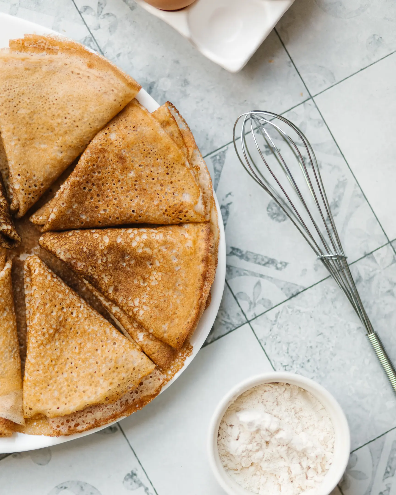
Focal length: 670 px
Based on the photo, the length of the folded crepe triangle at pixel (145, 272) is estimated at 0.117 meters.
